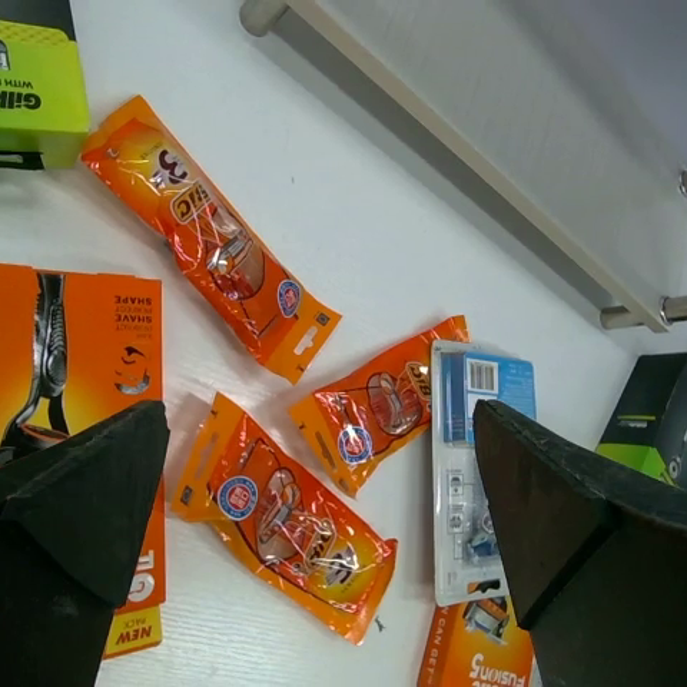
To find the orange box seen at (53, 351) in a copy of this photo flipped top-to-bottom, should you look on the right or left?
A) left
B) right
A) left
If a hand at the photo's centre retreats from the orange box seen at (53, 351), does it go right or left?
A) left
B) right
B) right
